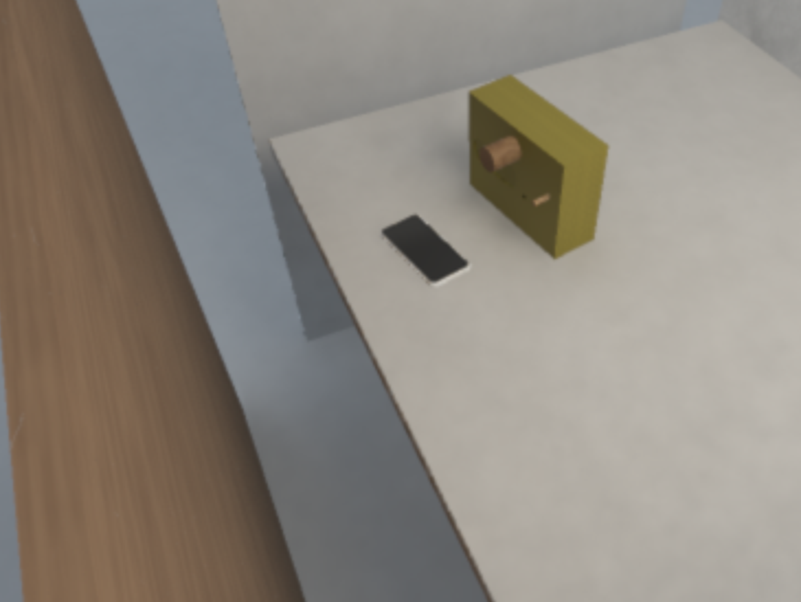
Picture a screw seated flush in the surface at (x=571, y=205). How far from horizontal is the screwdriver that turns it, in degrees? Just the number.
0
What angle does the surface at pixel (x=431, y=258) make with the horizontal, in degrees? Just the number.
0
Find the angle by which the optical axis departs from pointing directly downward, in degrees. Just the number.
44
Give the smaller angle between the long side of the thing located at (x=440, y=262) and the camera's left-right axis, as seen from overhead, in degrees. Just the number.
57
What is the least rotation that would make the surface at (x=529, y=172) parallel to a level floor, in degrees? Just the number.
90
